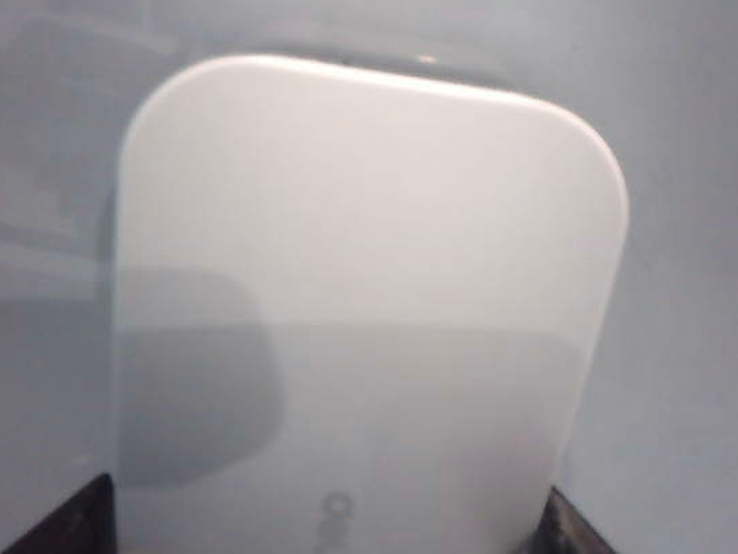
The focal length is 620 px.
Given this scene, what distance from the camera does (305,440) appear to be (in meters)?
0.078

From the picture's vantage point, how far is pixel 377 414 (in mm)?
77

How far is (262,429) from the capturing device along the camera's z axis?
0.251 feet

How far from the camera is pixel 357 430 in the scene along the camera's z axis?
0.077 metres

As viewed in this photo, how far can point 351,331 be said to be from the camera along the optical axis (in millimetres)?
73

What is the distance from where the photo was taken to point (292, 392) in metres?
0.075

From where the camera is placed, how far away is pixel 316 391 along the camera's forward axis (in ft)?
0.246
